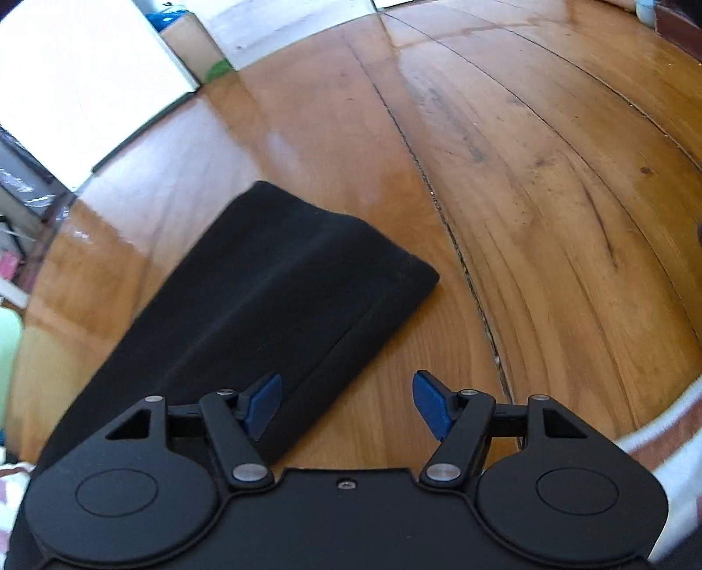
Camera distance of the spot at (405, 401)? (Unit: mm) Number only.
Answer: 163
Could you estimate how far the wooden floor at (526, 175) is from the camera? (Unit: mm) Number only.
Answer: 200
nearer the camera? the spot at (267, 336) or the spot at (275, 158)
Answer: spot at (267, 336)
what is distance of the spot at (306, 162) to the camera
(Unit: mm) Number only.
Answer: 307
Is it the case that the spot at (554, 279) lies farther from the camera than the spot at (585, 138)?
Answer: no
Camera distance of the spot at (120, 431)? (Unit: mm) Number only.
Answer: 68
